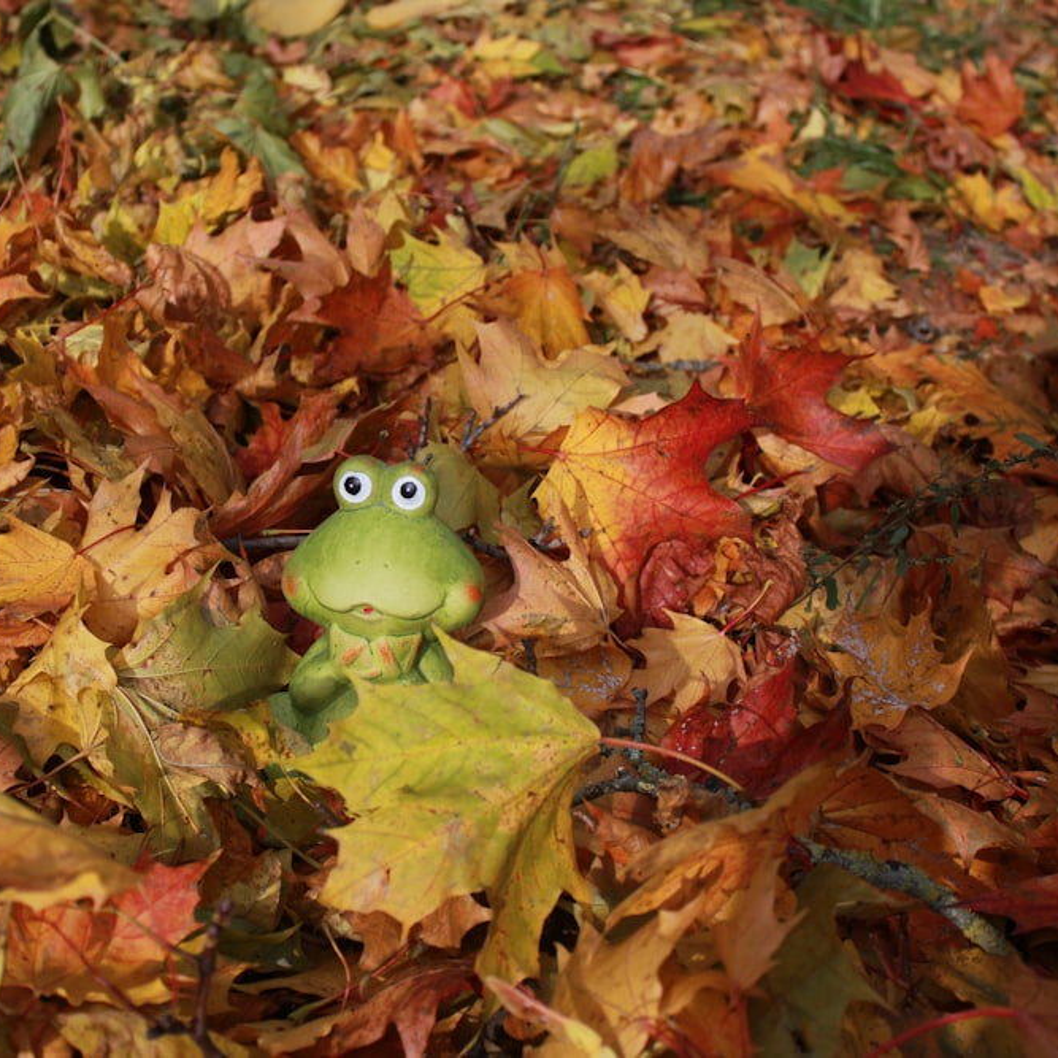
Estimate the distance from the camera to the red maple leaf seen at <647, 479>.

68.2 cm

What's the length of the vector from the twig seen at <914, 889> to the orange leaf seen at <95, 939>?

28.8 cm

How far away does the green leaf seen at <459, 801> sit from the point where this was shot?

52.0 cm

Quick one: depth of point <586, 517>?

68.3 cm

Would you say the twig seen at <914, 889> is behind point <616, 443>, depth-wise, from the camera's view? Reply YES or NO.

NO

Which of the two, point <624, 327> or the green frog toy seen at <376, 592>, is further from the camera?

point <624, 327>

need distance the green frog toy seen at <376, 592> to the red maple leaf seen at <647, 479>

17.7 cm

Work out how far the orange leaf seen at <95, 939> is from the camera's viewpoint.

51.4 cm

